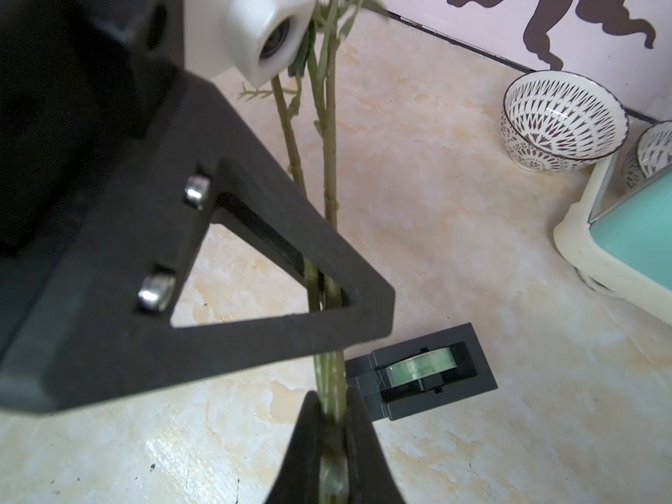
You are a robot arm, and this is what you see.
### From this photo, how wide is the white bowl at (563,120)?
~12.2 cm

